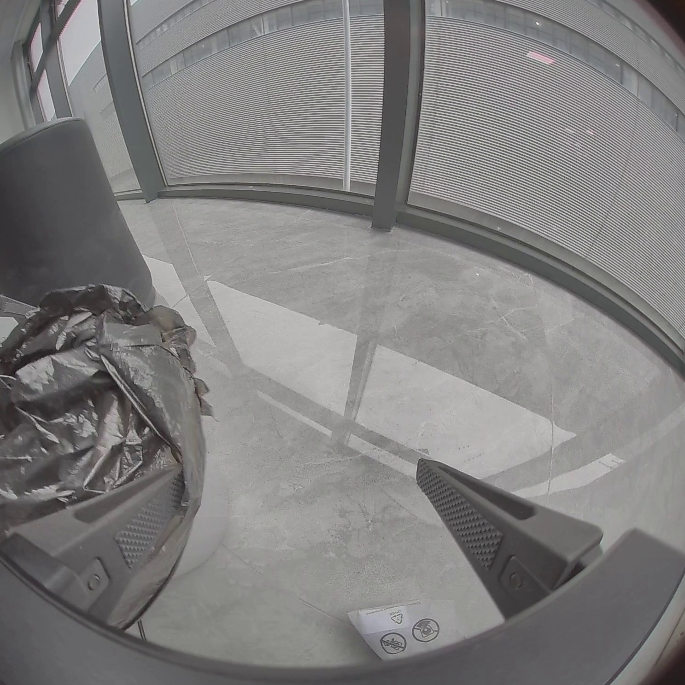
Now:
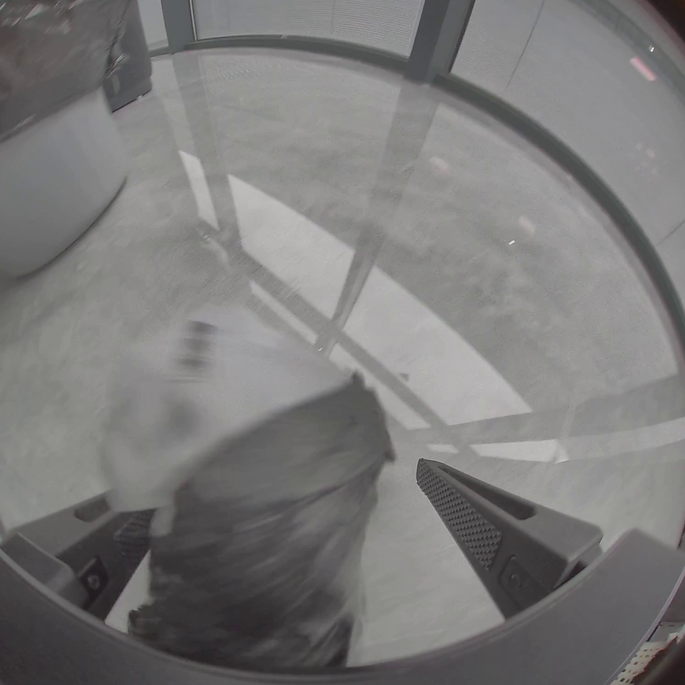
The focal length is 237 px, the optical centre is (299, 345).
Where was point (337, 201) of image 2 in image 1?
[393, 505]
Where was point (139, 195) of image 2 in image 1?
[249, 516]
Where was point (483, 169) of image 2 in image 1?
[476, 389]
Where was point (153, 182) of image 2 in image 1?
[254, 501]
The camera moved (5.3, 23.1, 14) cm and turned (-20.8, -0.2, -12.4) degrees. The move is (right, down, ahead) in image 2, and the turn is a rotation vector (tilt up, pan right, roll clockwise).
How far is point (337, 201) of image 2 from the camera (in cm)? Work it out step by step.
Same point in image 1: (393, 505)
Lens distortion: too large to triangulate
Depth: about 16.6 cm
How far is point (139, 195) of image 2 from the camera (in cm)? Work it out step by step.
Same point in image 1: (249, 516)
Lens distortion: too large to triangulate
Depth: about 17.1 cm
